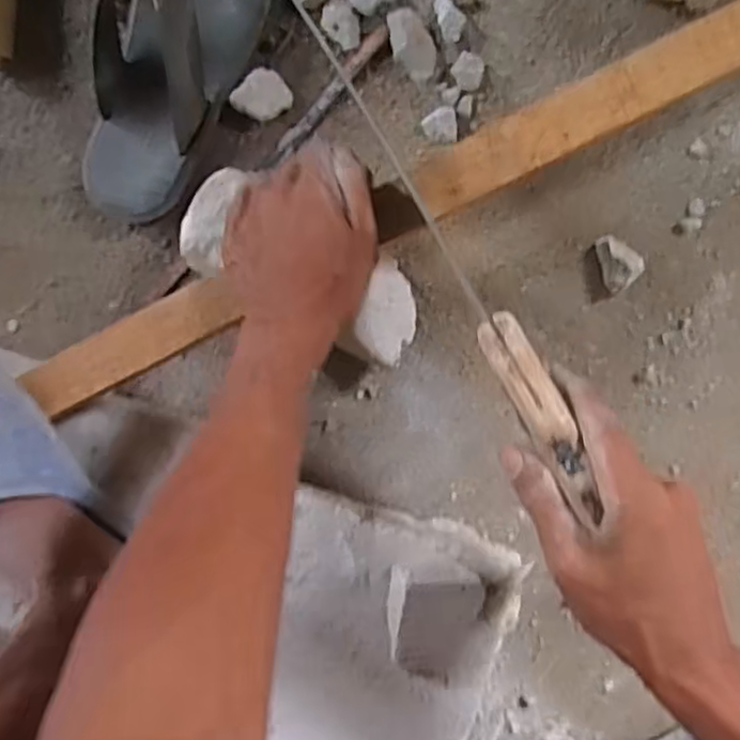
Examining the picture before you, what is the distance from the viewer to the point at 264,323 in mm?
416

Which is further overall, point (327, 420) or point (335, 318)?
point (327, 420)

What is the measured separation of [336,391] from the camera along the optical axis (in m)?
0.617

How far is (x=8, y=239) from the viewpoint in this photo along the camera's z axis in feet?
2.120

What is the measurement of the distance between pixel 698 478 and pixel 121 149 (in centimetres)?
53.5

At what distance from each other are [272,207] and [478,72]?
23.5 cm

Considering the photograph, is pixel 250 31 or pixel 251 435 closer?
pixel 251 435

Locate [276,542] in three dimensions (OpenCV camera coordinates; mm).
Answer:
(-41, 75, 323)

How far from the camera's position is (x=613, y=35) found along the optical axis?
57.0 cm

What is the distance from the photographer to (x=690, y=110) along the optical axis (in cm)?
57.2

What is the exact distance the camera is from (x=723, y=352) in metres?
0.583

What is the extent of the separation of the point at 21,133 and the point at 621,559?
0.588 meters

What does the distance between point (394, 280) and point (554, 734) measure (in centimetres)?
39.8

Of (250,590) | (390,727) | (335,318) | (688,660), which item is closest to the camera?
(250,590)

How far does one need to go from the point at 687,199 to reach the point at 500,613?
0.344 m

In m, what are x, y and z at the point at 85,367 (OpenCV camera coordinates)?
(-0.197, -0.002, 0.511)

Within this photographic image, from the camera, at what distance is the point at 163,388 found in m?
0.637

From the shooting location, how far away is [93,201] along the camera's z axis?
61.3 cm

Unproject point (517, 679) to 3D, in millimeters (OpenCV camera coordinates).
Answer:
(122, 258, 617)

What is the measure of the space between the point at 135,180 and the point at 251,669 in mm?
441

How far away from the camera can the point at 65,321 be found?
63.6 centimetres

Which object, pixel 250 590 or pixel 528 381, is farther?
pixel 528 381

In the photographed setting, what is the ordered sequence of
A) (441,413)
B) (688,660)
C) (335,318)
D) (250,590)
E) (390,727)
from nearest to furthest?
1. (250,590)
2. (688,660)
3. (335,318)
4. (390,727)
5. (441,413)
